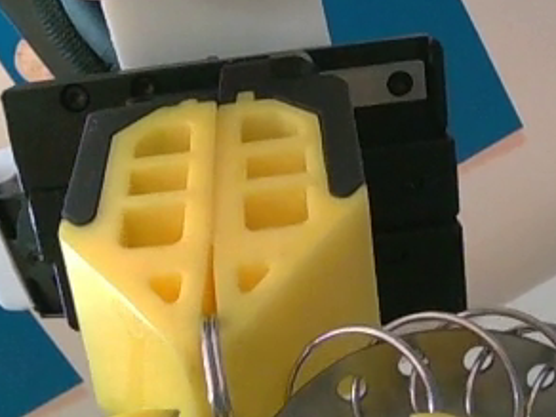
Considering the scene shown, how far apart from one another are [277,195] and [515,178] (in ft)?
2.329

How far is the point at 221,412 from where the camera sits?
99mm

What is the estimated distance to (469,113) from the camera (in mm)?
762

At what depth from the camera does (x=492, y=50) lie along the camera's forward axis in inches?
29.32

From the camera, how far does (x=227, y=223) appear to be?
0.118 meters

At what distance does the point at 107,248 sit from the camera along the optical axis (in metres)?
0.117

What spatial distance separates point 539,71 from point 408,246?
642mm

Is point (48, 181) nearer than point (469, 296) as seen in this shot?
Yes

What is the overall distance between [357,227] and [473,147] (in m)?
0.684

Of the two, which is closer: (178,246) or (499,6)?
(178,246)

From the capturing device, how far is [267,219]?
0.123m

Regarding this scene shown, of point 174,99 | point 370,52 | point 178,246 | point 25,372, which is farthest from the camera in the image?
point 25,372

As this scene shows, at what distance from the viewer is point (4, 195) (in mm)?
293

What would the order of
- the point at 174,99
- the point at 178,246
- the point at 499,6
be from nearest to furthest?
the point at 178,246, the point at 174,99, the point at 499,6

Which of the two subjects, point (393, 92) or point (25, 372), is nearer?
point (393, 92)

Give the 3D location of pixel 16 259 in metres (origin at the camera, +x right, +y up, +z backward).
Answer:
(-0.101, -0.020, -0.289)

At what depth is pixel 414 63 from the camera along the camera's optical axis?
0.174m

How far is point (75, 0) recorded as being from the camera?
0.231 meters

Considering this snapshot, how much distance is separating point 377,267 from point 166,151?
0.063 meters

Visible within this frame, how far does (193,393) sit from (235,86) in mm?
71

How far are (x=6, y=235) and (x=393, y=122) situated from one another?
0.174 metres

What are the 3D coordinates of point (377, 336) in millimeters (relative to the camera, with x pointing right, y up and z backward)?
(15, -19, -113)

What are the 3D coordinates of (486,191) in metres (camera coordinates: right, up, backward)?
(0.220, 0.019, -0.788)
